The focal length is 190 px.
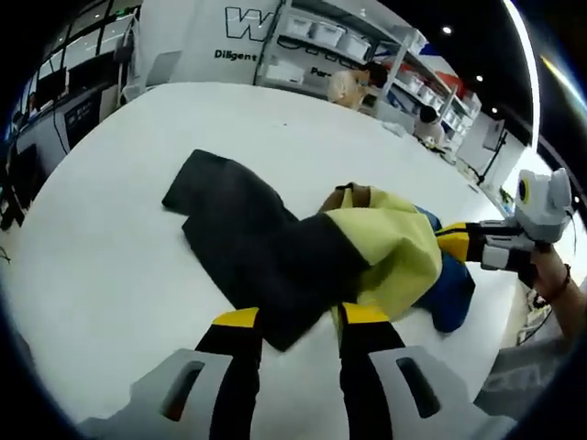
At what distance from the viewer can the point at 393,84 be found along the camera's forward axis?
2.353m

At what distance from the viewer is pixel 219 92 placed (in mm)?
538

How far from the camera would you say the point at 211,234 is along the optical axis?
0.147 m

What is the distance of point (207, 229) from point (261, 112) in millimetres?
407

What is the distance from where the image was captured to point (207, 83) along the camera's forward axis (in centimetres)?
64.0

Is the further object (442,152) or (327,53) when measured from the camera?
(327,53)

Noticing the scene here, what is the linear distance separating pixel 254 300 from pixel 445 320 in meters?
0.187

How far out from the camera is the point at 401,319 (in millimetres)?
147

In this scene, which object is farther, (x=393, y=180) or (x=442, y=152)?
(x=442, y=152)

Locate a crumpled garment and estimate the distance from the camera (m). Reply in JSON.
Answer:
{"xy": [275, 247], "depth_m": 0.134}

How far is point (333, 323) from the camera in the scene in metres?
0.133

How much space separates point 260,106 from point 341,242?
0.506 metres

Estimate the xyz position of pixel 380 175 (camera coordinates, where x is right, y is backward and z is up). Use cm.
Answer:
(16.5, -35.9, 8.9)

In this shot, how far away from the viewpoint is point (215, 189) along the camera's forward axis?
185 mm

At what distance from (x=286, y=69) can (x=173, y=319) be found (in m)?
2.252

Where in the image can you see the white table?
[109,257]

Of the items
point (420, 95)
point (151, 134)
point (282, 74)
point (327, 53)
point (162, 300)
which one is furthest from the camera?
point (420, 95)

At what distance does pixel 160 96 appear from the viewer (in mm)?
417

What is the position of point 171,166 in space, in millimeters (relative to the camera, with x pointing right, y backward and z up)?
(-161, -202, 68)
